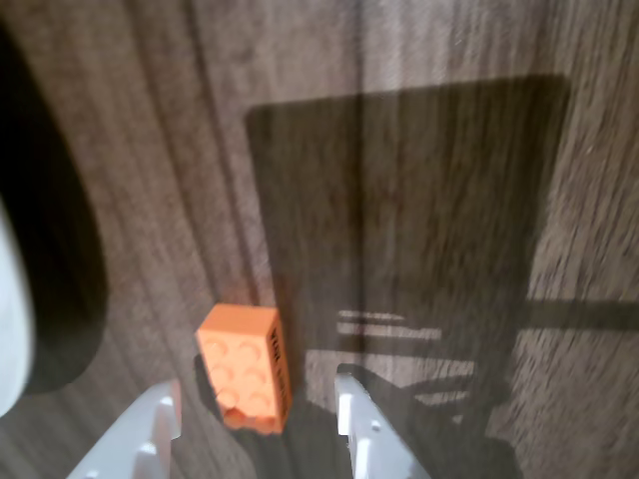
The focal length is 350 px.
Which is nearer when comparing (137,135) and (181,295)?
(137,135)

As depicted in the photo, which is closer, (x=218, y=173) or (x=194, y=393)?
(x=218, y=173)

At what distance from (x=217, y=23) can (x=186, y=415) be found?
12.4 centimetres

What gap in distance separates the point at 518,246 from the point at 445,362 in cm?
3.4

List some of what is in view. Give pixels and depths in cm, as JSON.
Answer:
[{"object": "block", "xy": [246, 366], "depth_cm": 9.0}]

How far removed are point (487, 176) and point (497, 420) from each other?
0.07 meters

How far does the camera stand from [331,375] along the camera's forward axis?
0.10m

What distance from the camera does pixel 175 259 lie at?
94 mm

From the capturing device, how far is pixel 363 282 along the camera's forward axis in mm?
80

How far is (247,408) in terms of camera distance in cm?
9.8

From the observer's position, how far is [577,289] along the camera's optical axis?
68 mm

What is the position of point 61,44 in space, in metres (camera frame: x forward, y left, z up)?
(0.074, 0.050, 0.047)

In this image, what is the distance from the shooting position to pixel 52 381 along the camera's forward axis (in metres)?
0.14

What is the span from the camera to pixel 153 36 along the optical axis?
0.07m

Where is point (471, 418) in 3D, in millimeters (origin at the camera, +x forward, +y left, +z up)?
(91, -47, -41)

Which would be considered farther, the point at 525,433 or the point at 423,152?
the point at 525,433

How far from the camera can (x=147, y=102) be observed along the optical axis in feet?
0.24
